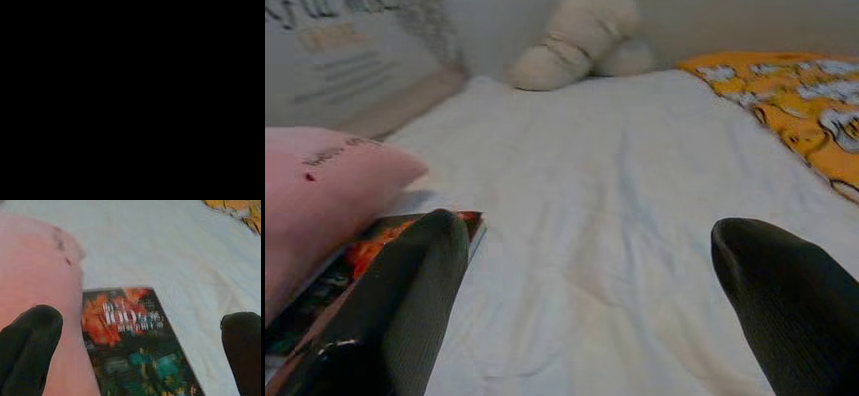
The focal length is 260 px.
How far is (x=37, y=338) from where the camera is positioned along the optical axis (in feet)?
0.25

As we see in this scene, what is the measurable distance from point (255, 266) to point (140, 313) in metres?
0.36

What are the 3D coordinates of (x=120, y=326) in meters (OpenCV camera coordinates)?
(-0.014, 0.040, 0.355)

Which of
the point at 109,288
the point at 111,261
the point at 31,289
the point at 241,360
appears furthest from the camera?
the point at 111,261

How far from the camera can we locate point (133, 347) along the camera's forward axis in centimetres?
32.6

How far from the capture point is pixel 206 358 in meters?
0.34

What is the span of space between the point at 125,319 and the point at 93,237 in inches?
12.84

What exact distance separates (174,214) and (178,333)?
23.48 inches

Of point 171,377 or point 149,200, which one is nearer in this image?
point 171,377

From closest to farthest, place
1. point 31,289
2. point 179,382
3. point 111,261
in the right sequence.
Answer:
1. point 31,289
2. point 179,382
3. point 111,261

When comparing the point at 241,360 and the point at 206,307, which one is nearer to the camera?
the point at 241,360

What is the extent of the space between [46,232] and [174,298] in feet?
0.78

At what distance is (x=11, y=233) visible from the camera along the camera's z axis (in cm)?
27.5

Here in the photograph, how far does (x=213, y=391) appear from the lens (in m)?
0.30

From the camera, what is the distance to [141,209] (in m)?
0.87

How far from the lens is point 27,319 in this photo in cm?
8.5

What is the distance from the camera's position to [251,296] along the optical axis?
0.48m

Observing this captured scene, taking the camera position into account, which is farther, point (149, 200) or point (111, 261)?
point (149, 200)

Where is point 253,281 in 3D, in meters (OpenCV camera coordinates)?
(0.249, -0.033, 0.534)

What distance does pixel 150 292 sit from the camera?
1.394 feet

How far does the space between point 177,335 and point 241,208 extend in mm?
820

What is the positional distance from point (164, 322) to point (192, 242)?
369 millimetres

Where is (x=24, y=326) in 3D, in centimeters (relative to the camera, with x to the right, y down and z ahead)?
(-3.3, 0.9, 7.9)
